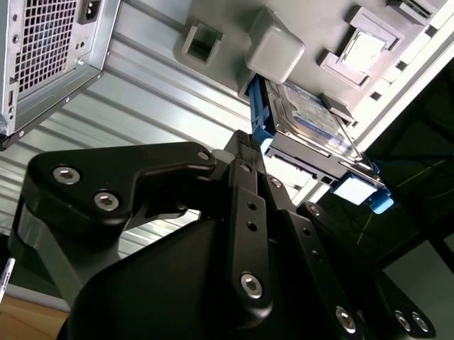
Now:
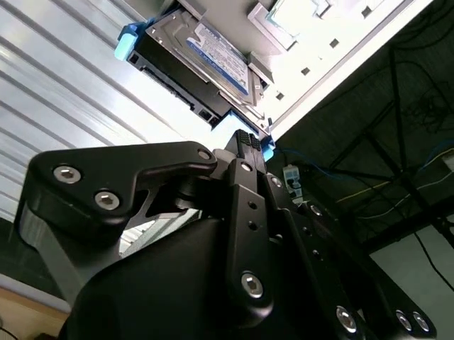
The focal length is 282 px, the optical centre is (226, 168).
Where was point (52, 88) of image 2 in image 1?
hidden
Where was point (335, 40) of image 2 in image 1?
[402, 63]
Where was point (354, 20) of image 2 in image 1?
[421, 42]
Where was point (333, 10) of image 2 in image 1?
[401, 42]
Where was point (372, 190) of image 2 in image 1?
[432, 169]
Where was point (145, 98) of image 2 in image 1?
hidden
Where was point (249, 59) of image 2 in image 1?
[326, 102]
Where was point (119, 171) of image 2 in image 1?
on the gripper
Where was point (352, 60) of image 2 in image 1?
[423, 77]
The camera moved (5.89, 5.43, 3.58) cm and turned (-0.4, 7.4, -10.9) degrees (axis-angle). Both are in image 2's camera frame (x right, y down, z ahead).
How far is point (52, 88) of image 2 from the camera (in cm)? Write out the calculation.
Match in image 1: hidden, so can't triangulate
Estimated depth ≈ 34.0 cm
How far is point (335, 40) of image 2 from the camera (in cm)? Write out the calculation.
Match in image 1: (402, 63)
Lens distortion: small
Without the rotation = (402, 63) rotated by (0.4, -7.4, 10.9) degrees = (371, 98)
Disparity in y = 98 − 40 = 58 px
Pixels from centre = 98 − 168 = -70 px
Depth = (focal length × move down − pixels from centre × move ahead) ÷ disparity = (282 × 5.43 − (-70) × 3.58) ÷ 58 = (1531.26 − (-250.6)) ÷ 58 = 1781.86 ÷ 58 = 30.7 cm
